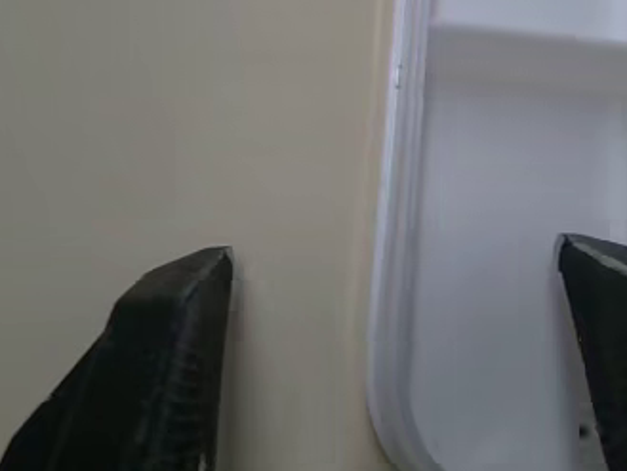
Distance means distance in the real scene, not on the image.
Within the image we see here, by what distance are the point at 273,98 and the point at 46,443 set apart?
2.47 inches

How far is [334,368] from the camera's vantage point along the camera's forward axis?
0.347ft

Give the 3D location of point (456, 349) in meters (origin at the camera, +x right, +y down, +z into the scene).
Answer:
(0.020, 0.016, 0.105)

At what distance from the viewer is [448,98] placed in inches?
4.40

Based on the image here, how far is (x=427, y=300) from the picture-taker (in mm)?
106

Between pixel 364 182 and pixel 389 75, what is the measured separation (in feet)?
0.06

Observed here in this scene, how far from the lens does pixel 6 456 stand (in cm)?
6.7

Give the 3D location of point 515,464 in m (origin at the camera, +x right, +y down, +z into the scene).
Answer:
(0.027, 0.030, 0.101)

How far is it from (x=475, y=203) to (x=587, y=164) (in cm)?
1.8

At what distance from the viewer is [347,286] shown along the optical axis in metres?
0.11

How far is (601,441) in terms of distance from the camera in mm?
92

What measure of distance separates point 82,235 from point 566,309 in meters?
0.07

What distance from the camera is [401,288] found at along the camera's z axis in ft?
0.35

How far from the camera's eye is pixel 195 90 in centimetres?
11.3

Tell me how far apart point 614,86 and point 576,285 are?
0.03 meters

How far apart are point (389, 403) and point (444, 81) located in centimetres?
4.8

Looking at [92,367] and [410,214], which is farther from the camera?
[410,214]

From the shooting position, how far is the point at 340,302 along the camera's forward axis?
10.7 cm

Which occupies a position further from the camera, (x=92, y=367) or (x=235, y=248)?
(x=235, y=248)

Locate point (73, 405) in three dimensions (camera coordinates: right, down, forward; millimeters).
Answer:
(-22, 15, 69)
